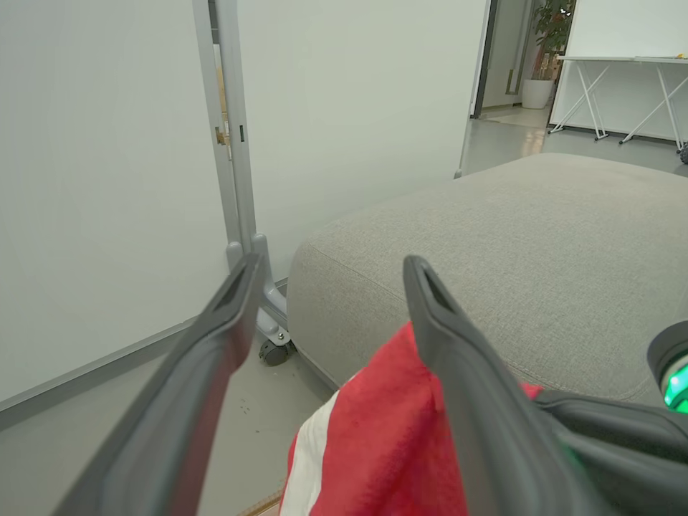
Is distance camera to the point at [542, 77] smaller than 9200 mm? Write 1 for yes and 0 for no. 1
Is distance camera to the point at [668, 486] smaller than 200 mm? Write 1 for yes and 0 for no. 1
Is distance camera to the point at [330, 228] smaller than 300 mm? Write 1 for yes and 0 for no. 0
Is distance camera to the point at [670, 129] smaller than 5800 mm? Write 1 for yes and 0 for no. 1
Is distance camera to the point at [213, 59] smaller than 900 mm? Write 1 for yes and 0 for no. 1
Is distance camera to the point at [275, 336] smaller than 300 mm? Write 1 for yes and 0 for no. 0
